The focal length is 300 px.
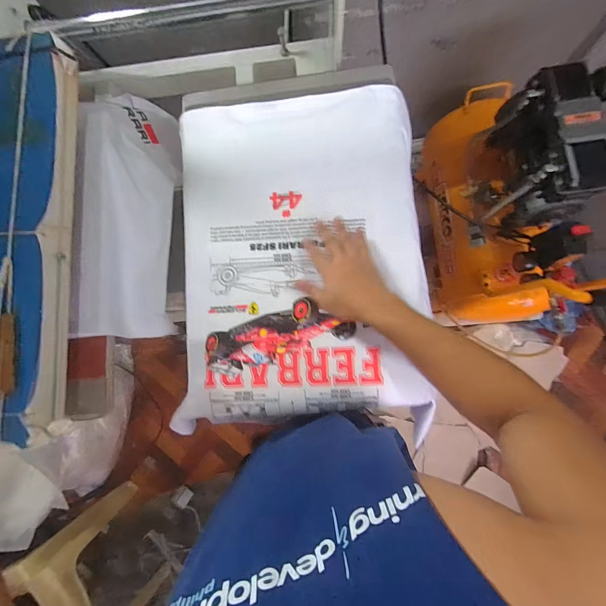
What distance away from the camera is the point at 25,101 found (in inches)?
17.50

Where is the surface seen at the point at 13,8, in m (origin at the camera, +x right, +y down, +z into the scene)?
(-0.514, -0.523, 0.537)

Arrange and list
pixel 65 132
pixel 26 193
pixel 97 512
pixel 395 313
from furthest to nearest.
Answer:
pixel 97 512, pixel 65 132, pixel 26 193, pixel 395 313

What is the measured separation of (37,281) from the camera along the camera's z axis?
1.346 feet

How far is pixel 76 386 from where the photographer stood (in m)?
0.523

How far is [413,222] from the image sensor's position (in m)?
0.513

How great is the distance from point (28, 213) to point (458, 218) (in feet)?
3.175

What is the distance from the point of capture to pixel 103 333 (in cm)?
52.8

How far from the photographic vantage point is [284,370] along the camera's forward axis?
481 millimetres

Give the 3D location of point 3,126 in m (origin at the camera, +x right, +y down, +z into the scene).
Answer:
(-0.442, -0.261, 0.447)

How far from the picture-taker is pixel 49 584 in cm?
93.6

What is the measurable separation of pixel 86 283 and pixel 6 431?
252 mm

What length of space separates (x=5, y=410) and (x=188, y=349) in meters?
0.231

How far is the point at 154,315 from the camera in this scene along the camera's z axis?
618mm

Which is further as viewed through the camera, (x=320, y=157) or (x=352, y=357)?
(x=320, y=157)

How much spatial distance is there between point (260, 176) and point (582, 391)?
164.2 cm

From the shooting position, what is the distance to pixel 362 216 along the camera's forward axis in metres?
0.516

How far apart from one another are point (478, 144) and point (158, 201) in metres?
0.872

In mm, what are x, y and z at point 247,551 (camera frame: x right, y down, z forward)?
(-43, 192, 233)

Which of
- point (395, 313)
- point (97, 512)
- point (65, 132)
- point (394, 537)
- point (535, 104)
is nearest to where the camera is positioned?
point (394, 537)

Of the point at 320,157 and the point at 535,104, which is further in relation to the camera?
the point at 535,104

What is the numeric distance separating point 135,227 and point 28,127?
0.204 metres
